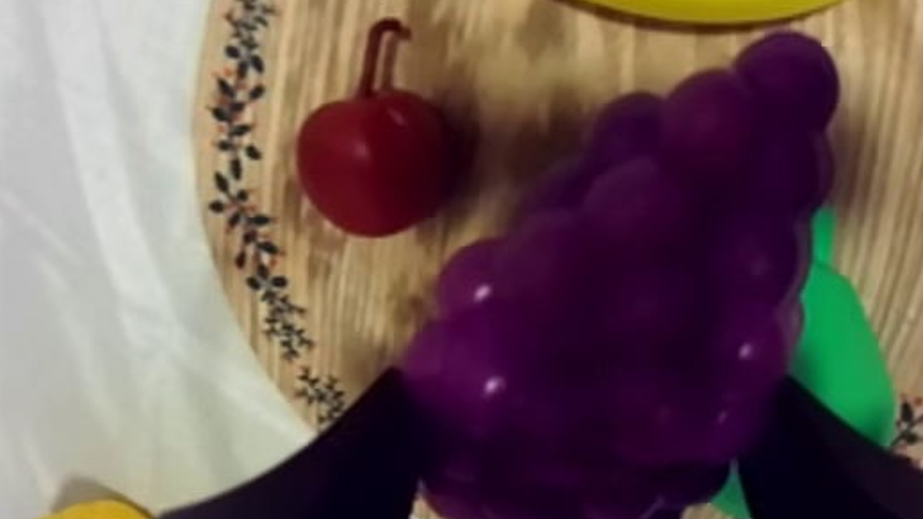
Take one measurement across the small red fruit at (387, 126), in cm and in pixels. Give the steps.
Real size ≈ 4.9 cm
Edges: (298, 161), (436, 108)
Apparent size = √((436 - 298)² + (161 - 108)²) = 148 px
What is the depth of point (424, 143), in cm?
21.3
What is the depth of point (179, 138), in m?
0.276
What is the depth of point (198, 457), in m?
0.316
